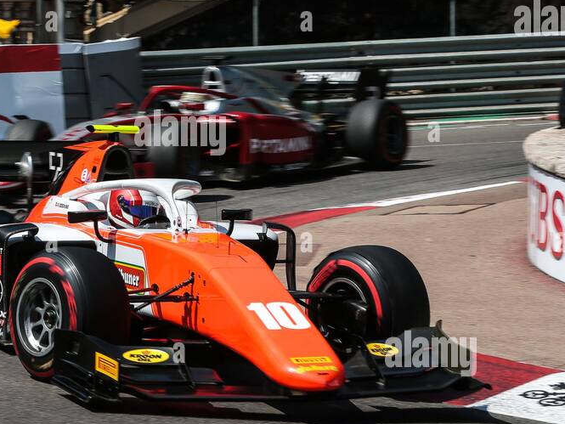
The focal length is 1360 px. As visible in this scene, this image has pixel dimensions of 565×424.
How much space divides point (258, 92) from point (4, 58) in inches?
170

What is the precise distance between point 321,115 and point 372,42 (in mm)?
4347

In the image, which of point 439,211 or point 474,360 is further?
point 439,211

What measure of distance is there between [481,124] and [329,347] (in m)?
14.0

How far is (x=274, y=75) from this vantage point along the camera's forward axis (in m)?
15.5

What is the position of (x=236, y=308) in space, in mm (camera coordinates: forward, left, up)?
(6886, 233, -486)

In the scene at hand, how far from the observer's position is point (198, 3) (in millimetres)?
22058

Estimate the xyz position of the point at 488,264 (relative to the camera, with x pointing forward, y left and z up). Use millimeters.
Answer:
(10888, -1618, -414)

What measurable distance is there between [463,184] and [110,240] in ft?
24.5

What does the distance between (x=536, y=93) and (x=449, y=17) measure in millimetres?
2131

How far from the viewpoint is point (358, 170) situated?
627 inches

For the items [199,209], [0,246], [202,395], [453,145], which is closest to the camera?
[202,395]

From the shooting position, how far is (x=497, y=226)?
12.4m

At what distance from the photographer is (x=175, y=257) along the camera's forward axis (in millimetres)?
7397

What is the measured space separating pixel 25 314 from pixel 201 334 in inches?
40.5

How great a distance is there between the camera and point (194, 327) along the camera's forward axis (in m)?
7.17

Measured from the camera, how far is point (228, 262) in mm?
7244

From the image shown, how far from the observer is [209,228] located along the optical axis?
25.8ft

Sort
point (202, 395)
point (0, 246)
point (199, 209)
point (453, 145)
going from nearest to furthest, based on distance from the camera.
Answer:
1. point (202, 395)
2. point (0, 246)
3. point (199, 209)
4. point (453, 145)

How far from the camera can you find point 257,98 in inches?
577

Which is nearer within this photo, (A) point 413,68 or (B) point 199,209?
(B) point 199,209

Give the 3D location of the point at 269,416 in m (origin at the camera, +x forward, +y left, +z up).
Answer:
(6.84, 0.07, -1.02)

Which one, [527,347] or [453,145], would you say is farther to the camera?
[453,145]
